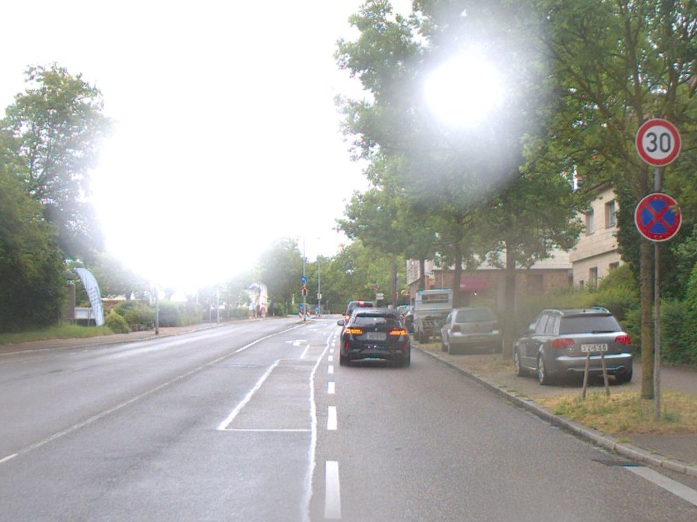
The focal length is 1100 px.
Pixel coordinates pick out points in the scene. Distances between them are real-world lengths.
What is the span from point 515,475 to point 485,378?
13090 millimetres

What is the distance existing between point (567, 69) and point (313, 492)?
9.10 m

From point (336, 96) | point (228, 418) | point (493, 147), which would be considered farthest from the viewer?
point (336, 96)

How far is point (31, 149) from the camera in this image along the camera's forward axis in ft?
175

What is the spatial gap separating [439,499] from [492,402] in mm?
9525

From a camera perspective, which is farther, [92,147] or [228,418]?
[92,147]

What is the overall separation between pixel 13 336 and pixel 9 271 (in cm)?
296

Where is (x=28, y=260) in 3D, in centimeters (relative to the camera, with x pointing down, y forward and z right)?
(-1, 4705, -1355)

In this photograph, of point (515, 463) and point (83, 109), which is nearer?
point (515, 463)

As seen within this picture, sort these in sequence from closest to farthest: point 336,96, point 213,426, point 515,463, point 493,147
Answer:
1. point 515,463
2. point 213,426
3. point 493,147
4. point 336,96

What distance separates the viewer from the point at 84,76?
178 ft

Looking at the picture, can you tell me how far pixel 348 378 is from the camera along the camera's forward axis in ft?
78.4

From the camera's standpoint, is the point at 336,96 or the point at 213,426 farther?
the point at 336,96

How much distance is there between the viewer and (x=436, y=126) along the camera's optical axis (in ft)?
94.1

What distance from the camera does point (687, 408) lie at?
14.9 meters

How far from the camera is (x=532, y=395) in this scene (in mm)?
18568

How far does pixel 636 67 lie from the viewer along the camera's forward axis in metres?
16.0

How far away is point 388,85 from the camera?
27801 mm

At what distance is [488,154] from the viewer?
2731 cm

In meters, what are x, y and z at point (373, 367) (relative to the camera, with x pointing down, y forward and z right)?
(2.59, 28.13, 0.64)

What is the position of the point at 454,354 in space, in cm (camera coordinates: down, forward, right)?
(273, 3373, 325)

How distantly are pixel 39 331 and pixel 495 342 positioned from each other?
2731 centimetres

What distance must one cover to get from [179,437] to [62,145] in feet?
141
